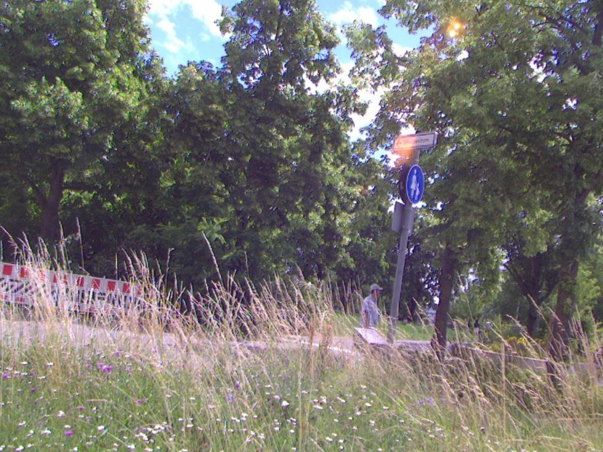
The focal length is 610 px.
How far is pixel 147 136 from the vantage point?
1805 centimetres

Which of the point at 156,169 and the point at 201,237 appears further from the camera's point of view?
the point at 156,169

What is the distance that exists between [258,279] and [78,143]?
5987 mm

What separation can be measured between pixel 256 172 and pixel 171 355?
1391 centimetres

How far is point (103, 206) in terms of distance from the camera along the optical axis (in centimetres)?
1972

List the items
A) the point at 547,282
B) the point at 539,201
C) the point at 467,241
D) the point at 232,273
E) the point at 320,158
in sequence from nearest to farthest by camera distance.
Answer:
the point at 467,241 → the point at 539,201 → the point at 232,273 → the point at 320,158 → the point at 547,282

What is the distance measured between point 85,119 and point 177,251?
4036mm

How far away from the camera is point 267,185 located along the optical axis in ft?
61.8

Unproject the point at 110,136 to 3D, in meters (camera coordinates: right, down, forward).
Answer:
(-5.14, -2.29, 16.77)

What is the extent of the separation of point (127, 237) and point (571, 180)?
11641mm

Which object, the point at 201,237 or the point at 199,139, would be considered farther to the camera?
the point at 199,139

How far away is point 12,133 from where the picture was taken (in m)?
16.2

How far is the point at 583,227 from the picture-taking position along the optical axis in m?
11.6

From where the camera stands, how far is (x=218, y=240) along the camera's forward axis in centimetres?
1786

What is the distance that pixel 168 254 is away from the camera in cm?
1713

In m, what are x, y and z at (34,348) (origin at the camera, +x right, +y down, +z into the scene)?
(-2.26, 1.00, 5.12)

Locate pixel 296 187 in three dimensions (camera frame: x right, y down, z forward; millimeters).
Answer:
(-138, -1086, 18439)

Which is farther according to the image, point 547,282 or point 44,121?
point 547,282

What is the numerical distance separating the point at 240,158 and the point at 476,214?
11305 mm

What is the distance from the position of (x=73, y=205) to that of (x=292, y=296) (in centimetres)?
775

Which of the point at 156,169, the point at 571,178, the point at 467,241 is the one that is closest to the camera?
the point at 571,178

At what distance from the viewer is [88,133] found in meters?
16.7

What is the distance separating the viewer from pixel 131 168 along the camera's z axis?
1755cm
